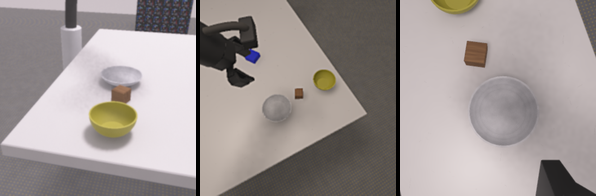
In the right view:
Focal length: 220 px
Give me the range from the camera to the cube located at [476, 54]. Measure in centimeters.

34.6cm

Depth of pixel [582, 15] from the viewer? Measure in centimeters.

116.5cm

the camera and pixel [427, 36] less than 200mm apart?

No

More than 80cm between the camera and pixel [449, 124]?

No

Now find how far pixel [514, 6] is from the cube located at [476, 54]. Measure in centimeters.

12.0cm

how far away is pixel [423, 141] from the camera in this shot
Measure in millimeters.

364mm

